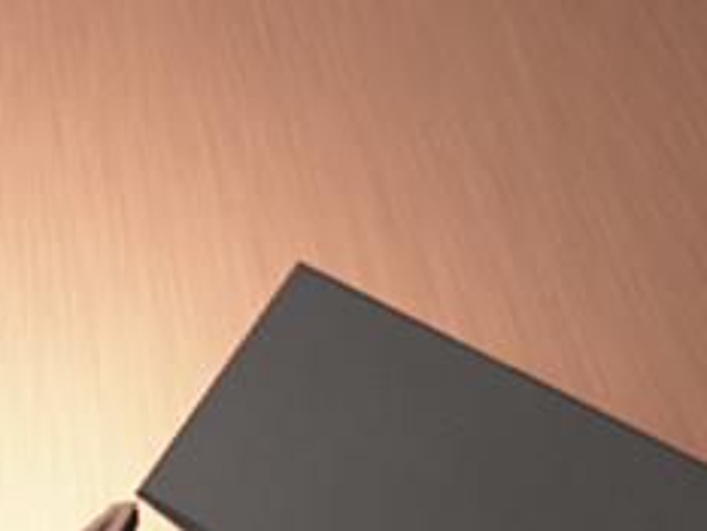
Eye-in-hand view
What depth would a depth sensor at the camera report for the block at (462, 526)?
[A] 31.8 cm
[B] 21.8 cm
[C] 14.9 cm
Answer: [C]
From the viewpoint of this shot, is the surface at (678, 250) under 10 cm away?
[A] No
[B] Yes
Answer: [A]
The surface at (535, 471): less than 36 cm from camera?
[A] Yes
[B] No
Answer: [A]
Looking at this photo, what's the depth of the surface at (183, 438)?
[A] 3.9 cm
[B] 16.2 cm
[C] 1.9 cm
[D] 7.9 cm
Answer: [B]
